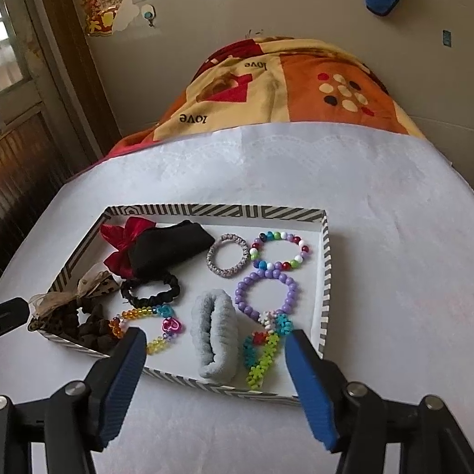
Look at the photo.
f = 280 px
Q: If you swept your gaze across the photo from one side edge to the other, which edge, left or right, should you start from to reach the striped-rim white tray at pixel [325, 287] as late as possible?
A) left
B) right
A: A
Q: Does hugging the right side of the frame give less or more clearance from the striped-rim white tray at pixel [325, 287] than hugging the left side?
A) more
B) less
A: B
